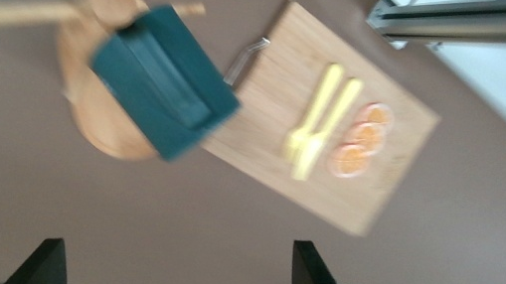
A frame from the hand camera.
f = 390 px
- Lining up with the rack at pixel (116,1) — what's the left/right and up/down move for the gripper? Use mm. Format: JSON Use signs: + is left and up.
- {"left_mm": 37, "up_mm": 121}
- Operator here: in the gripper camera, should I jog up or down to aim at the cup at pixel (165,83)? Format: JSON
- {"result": "up"}
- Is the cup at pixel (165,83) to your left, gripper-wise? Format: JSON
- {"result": true}
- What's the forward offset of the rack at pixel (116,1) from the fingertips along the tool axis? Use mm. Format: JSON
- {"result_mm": 56}
